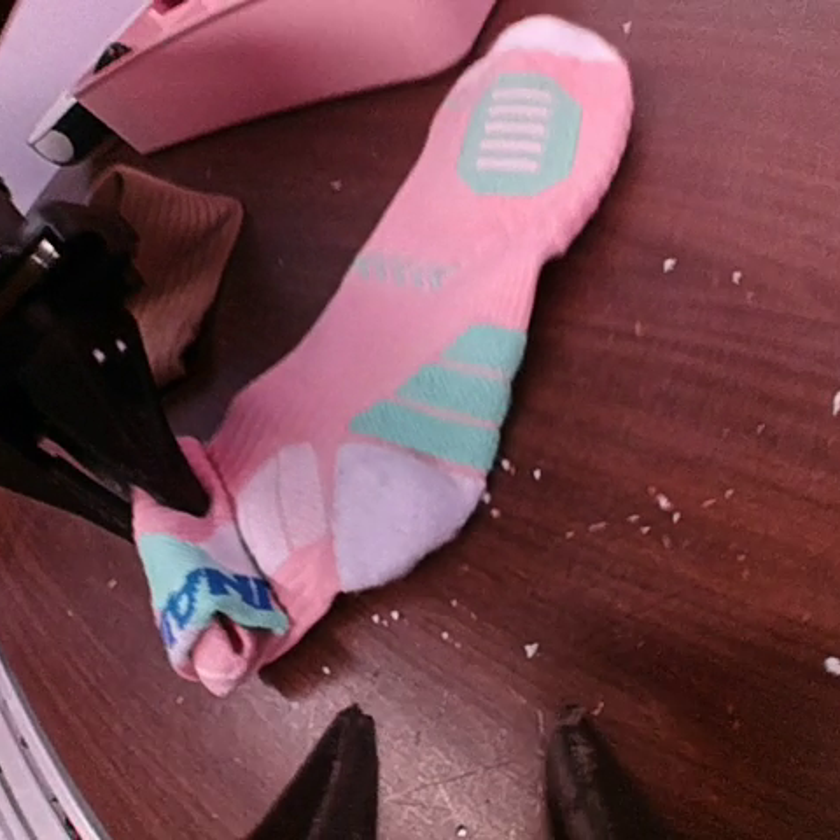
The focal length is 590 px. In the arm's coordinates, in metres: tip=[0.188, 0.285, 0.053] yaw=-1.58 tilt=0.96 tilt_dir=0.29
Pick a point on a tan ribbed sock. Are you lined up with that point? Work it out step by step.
Tan ribbed sock: at (188, 228)
Spot straight below the gripper: (539, 723)
Gap right in the image ~ -0.144 m
Gap up in the image ~ 0.203 m
Image right, in the arm's axes = (cos(yaw), sin(yaw)) = (cos(-1.58), sin(-1.58)) = (-0.009, -1.000)
Image up, in the arm's axes = (-sin(yaw), cos(yaw)) = (1.000, -0.009)
Move = gap right * image right + gap up * image up = -0.144 * (-0.009, -1.000) + 0.203 * (1.000, -0.009) = (0.204, 0.142) m
Target = tip + move = (0.188, 0.285) + (0.204, 0.142) = (0.392, 0.427) m
Distance to move = sqrt(0.204**2 + 0.142**2) = 0.249 m
Lined up (within 0.02 m)? 0.249 >= 0.02, so no
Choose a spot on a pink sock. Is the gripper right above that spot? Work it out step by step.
Pink sock: at (356, 454)
Spot straight below the gripper: (539, 723)
Gap right in the image ~ -0.043 m
Gap up in the image ~ 0.073 m
Image right, in the arm's axes = (cos(yaw), sin(yaw)) = (cos(-1.58), sin(-1.58)) = (-0.009, -1.000)
Image up, in the arm's axes = (-sin(yaw), cos(yaw)) = (1.000, -0.009)
Move = gap right * image right + gap up * image up = -0.043 * (-0.009, -1.000) + 0.073 * (1.000, -0.009) = (0.073, 0.042) m
Target = tip + move = (0.188, 0.285) + (0.073, 0.042) = (0.261, 0.327) m
Distance to move = sqrt(0.073**2 + 0.042**2) = 0.084 m
Lined up (within 0.02 m)? 0.084 >= 0.02, so no
